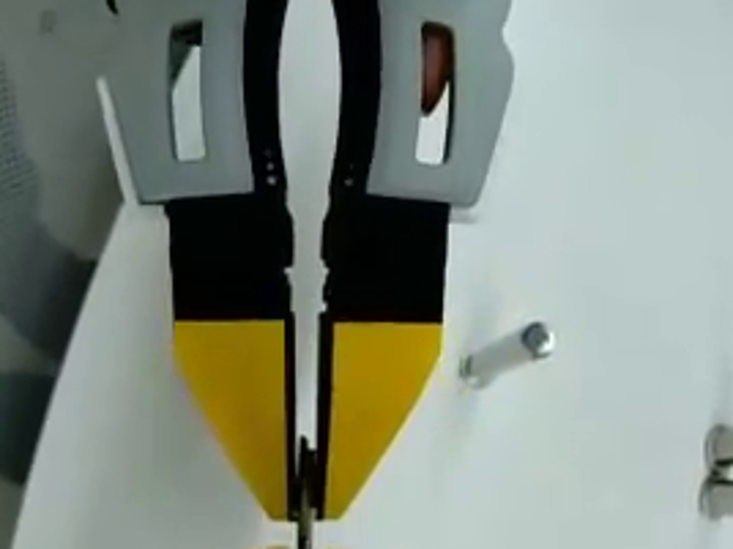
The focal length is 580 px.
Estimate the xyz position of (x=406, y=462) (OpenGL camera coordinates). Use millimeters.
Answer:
(18, -79, -237)

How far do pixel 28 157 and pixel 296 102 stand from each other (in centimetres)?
13.7

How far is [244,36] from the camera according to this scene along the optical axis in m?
0.097

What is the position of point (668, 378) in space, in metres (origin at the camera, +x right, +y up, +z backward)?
(0.160, -0.052, -0.273)

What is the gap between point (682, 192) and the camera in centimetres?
31.4

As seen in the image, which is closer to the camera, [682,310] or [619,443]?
[619,443]

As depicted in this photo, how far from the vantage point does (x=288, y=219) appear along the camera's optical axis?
10.6 centimetres

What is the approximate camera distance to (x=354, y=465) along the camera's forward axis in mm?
109

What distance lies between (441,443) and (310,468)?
0.459 feet

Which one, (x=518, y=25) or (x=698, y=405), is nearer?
(x=698, y=405)

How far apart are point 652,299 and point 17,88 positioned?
1.091ft

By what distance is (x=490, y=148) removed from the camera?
103mm

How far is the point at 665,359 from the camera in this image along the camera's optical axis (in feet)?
0.904

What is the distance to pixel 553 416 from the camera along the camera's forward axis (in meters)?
0.255

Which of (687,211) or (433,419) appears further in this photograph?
(687,211)

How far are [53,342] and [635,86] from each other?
383mm

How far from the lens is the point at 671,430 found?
26.4cm
